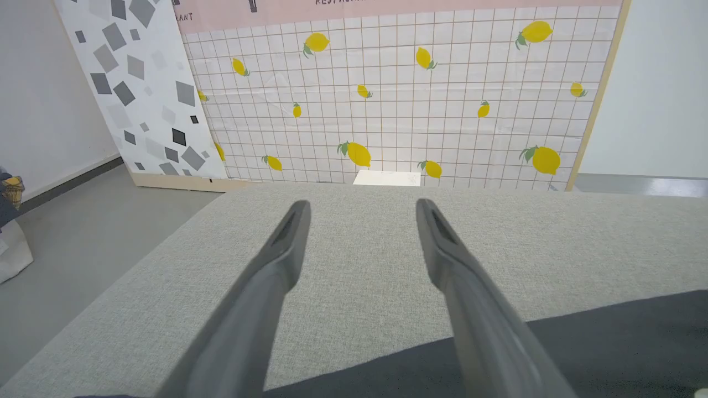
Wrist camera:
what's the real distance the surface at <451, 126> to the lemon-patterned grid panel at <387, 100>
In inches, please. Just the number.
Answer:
8.5
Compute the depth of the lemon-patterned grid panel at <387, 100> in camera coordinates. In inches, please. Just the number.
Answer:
33.8
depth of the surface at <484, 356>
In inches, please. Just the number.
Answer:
2.5
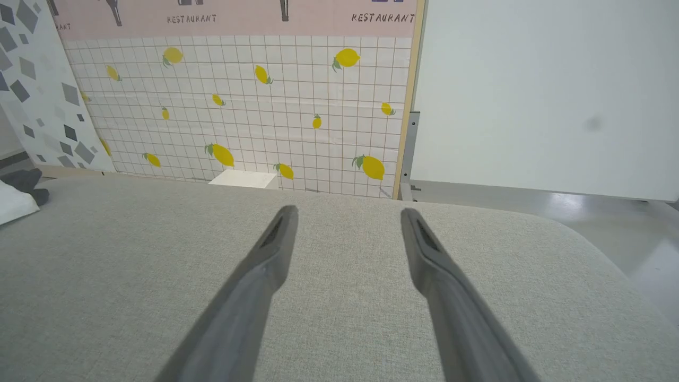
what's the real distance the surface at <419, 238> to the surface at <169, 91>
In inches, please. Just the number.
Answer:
44.9
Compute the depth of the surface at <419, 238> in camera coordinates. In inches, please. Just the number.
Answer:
3.5
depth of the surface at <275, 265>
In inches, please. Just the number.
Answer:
3.4
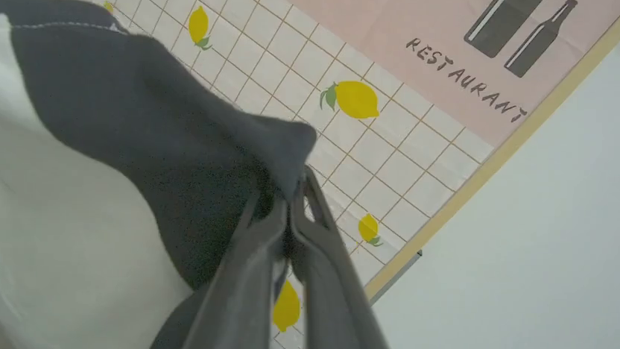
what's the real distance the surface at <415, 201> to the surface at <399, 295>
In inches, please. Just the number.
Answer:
12.9
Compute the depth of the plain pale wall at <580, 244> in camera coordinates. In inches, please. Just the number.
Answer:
27.2
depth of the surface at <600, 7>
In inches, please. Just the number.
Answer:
17.2
